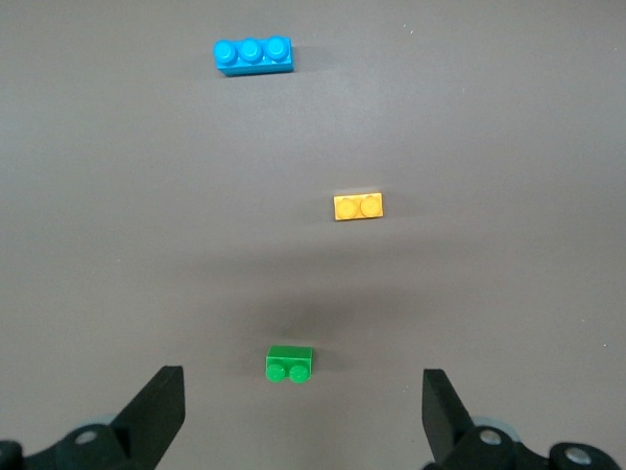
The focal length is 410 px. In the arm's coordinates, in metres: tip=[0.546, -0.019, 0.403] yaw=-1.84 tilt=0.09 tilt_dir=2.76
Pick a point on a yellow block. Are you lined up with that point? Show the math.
Yellow block: pixel (365, 206)
Going straight down, the gripper lands at: (326, 217)
Offset right in the image ≈ 0.052 m
Offset up in the image ≈ 0.021 m
Image right, in the arm's axes = (cos(yaw), sin(yaw)) = (cos(-1.84), sin(-1.84)) = (-0.266, -0.964)
Image up, in the arm's axes = (-sin(yaw), cos(yaw)) = (0.964, -0.266)
Move = offset right × image right + offset up × image up = 0.052 × (-0.266, -0.964) + 0.021 × (0.964, -0.266) = (0.006, -0.056) m
Target = tip + move = (0.546, -0.019) + (0.006, -0.056) = (0.552, -0.075) m
Length of the move = √(0.006² + (-0.056)²) = 0.056 m
Lined up (within 0.02 m)? 0.056 ≥ 0.02, so no
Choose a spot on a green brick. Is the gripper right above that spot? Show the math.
Green brick: pixel (287, 360)
Going straight down, the gripper lands at: (326, 217)
Offset right in the image ≈ -0.057 m
Offset up in the image ≈ -0.193 m
Image right, in the arm's axes = (cos(yaw), sin(yaw)) = (cos(-1.84), sin(-1.84)) = (-0.266, -0.964)
Image up, in the arm's axes = (-sin(yaw), cos(yaw)) = (0.964, -0.266)
Move = offset right × image right + offset up × image up = -0.057 × (-0.266, -0.964) + (-0.193) × (0.964, -0.266) = (-0.171, 0.106) m
Target = tip + move = (0.546, -0.019) + (-0.171, 0.106) = (0.375, 0.087) m
Length of the move = √((-0.171)² + 0.106²) = 0.201 m
Lined up (within 0.02 m)? 0.201 ≥ 0.02, so no
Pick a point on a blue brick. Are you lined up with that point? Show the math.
Blue brick: pixel (251, 56)
Going straight down, the gripper lands at: (326, 217)
Offset right in the image ≈ -0.085 m
Offset up in the image ≈ 0.206 m
Image right, in the arm's axes = (cos(yaw), sin(yaw)) = (cos(-1.84), sin(-1.84)) = (-0.266, -0.964)
Image up, in the arm's axes = (-sin(yaw), cos(yaw)) = (0.964, -0.266)
Move = offset right × image right + offset up × image up = -0.085 × (-0.266, -0.964) + 0.206 × (0.964, -0.266) = (0.221, 0.027) m
Target = tip + move = (0.546, -0.019) + (0.221, 0.027) = (0.767, 0.008) m
Length of the move = √(0.221² + 0.027²) = 0.223 m
Lined up (within 0.02 m)? 0.223 ≥ 0.02, so no
